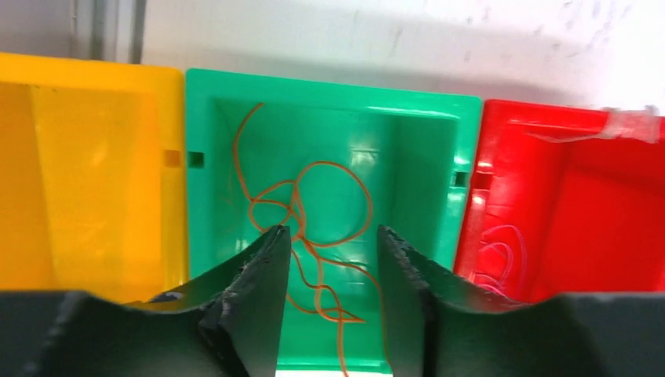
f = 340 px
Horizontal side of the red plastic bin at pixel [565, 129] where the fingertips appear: left
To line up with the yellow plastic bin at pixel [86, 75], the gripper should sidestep left.
